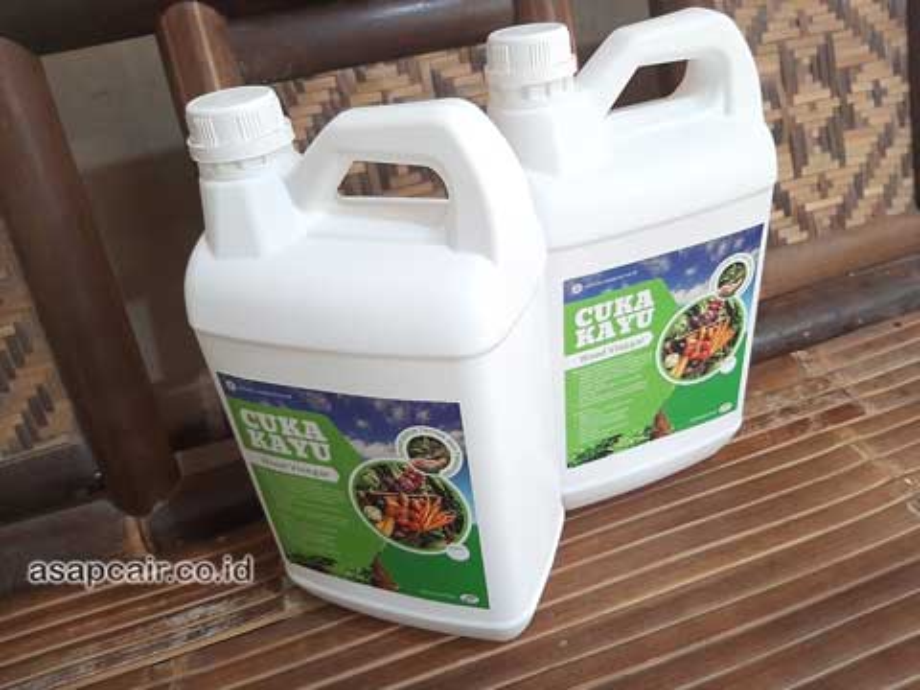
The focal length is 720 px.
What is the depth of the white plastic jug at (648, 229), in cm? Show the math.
Edges: (553, 22), (642, 487)
Physical size ≈ 34.7 cm
Size in pixels = sqrt((642 - 553)^2 + (487 - 22)^2) = 473 px
Distance from the camera = focal length * physical size / size in pixels = 720 * 34.7 / 473 = 52.8 cm
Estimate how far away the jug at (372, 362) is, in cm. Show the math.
Edges: (372, 105), (404, 625)
Physical size ≈ 31.6 cm
Size in pixels = sqrt((404 - 372)^2 + (625 - 105)^2) = 521 px
Distance from the camera = focal length * physical size / size in pixels = 720 * 31.6 / 521 = 43.7 cm
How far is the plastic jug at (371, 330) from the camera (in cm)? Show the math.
Edges: (378, 104), (378, 618)
Physical size ≈ 31.2 cm
Size in pixels = 618 - 104 = 514 px
Distance from the camera = focal length * physical size / size in pixels = 720 * 31.2 / 514 = 43.7 cm
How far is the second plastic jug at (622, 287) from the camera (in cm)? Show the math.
Edges: (554, 21), (644, 486)
Physical size ≈ 34.7 cm
Size in pixels = sqrt((644 - 554)^2 + (486 - 21)^2) = 474 px
Distance from the camera = focal length * physical size / size in pixels = 720 * 34.7 / 474 = 52.7 cm
